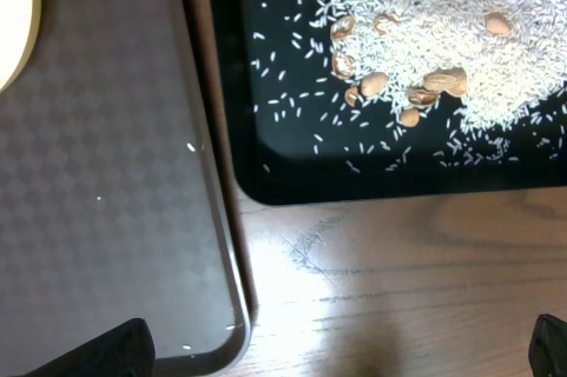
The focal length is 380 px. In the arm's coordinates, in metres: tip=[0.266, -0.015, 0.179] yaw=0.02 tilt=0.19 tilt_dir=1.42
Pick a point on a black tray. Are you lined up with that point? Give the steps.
Black tray: at (304, 177)
Spot straight below the gripper: (327, 206)
Offset right in the picture ≈ -0.016 m
Offset up in the picture ≈ 0.013 m
Picture right, in the arm's axes = (cos(yaw), sin(yaw)) = (cos(0.02), sin(0.02)) = (1.000, 0.020)
Picture up, in the arm's axes = (-sin(yaw), cos(yaw)) = (-0.020, 1.000)
Move = offset right · picture right + offset up · picture up = -0.016 · (1.000, 0.020) + 0.013 · (-0.020, 1.000) = (-0.016, 0.013) m
New position = tip + move = (0.266, -0.015) + (-0.016, 0.013) = (0.250, -0.002) m
Distance to move = √((-0.016)² + 0.013²) = 0.021 m
Lined up (within 0.02 m)? 0.021 ≥ 0.02, so no
